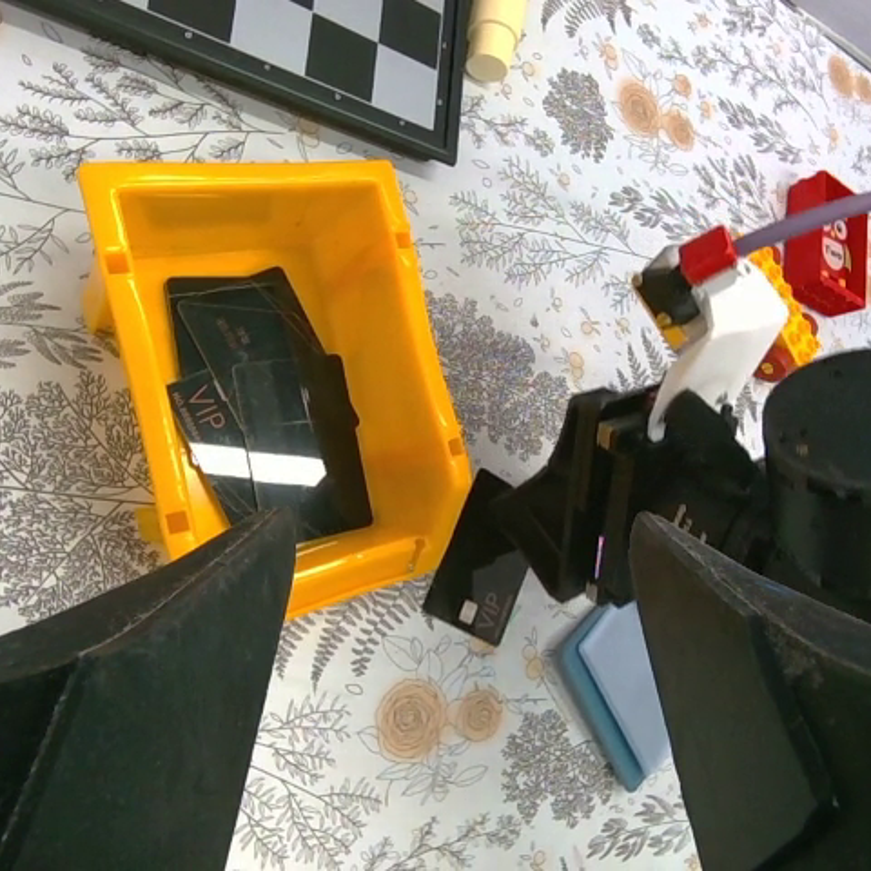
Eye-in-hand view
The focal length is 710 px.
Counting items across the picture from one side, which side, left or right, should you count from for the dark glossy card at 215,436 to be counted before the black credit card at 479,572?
left
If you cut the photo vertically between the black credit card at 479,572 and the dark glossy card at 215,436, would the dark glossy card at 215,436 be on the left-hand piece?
yes
